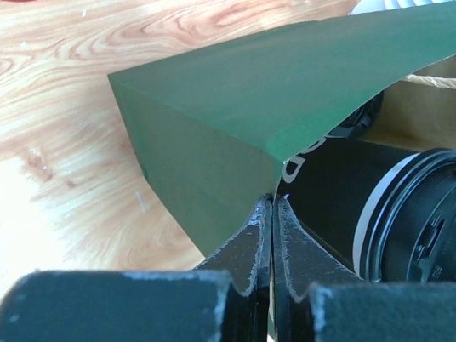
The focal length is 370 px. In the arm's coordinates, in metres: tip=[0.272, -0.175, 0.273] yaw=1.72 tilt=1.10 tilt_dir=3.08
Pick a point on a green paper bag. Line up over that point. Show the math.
Green paper bag: at (228, 126)
Going straight down, the gripper lands at: (176, 212)
Offset right in the picture ≈ -0.017 m (measured parallel to the ground, though from here the point appears right of the landing spot)
Offset up in the picture ≈ 0.032 m
Picture right, in the arm's axes = (cos(yaw), sin(yaw)) = (cos(1.72), sin(1.72)) = (-0.149, 0.989)
Picture up, in the arm's axes = (-sin(yaw), cos(yaw)) = (-0.989, -0.149)
Move = offset right · picture right + offset up · picture up = -0.017 · (-0.149, 0.989) + 0.032 · (-0.989, -0.149) = (-0.029, -0.022) m
New position = tip + move = (0.272, -0.175) + (-0.029, -0.022) = (0.243, -0.197) m
Length of the move = √((-0.029)² + (-0.022)²) = 0.036 m
Lined up to begin with (within 0.02 m)? 0.036 ≥ 0.02, so no
